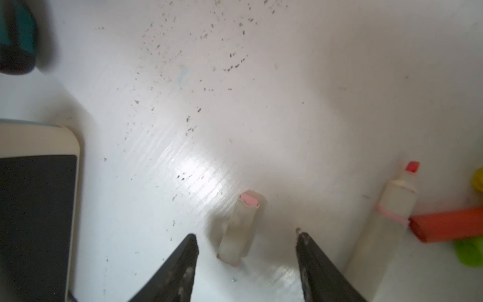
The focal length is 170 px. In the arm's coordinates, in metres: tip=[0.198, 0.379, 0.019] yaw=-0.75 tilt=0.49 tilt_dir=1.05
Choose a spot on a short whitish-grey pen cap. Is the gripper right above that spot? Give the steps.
Short whitish-grey pen cap: at (239, 227)
Going straight down, the gripper lands at: (246, 239)
Error right in the image ≈ -0.003 m
Error up in the image ≈ 0.006 m
Image right, in the arm's axes = (cos(yaw), sin(yaw)) = (cos(-0.75), sin(-0.75)) = (0.732, -0.682)
Image up, in the arm's axes = (-sin(yaw), cos(yaw)) = (0.682, 0.732)
Move = error right × image right + error up × image up = -0.003 × (0.732, -0.682) + 0.006 × (0.682, 0.732) = (0.002, 0.006) m
Goal = tip + move = (0.198, 0.379) + (0.002, 0.006) = (0.200, 0.385) m
Length of the move = √(0.002² + 0.006²) = 0.006 m
Lined up (within 0.02 m)? 0.006 < 0.02, so yes
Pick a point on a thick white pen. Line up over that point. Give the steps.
Thick white pen: at (387, 217)
Going straight down, the gripper lands at: (246, 239)
Error right in the image ≈ 0.074 m
Error up in the image ≈ 0.016 m
Image right, in the arm's axes = (cos(yaw), sin(yaw)) = (cos(-0.75), sin(-0.75)) = (0.732, -0.682)
Image up, in the arm's axes = (-sin(yaw), cos(yaw)) = (0.682, 0.732)
Move = error right × image right + error up × image up = 0.074 × (0.732, -0.682) + 0.016 × (0.682, 0.732) = (0.065, -0.039) m
Goal = tip + move = (0.198, 0.379) + (0.065, -0.039) = (0.263, 0.340) m
Length of the move = √(0.065² + (-0.039)²) = 0.076 m
Lined up before the move (within 0.02 m)? 0.076 ≥ 0.02, so no
